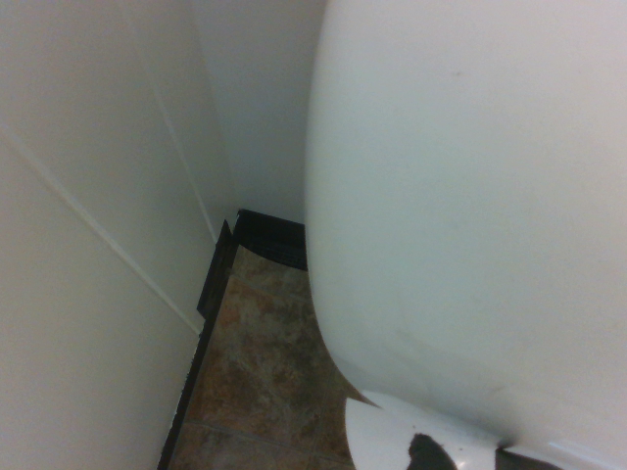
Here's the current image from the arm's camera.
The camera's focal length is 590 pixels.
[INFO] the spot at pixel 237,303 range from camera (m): 0.950
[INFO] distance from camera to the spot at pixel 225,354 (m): 0.921
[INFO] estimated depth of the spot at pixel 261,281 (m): 0.964
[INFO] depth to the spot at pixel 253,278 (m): 0.965
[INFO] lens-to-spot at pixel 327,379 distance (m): 0.916
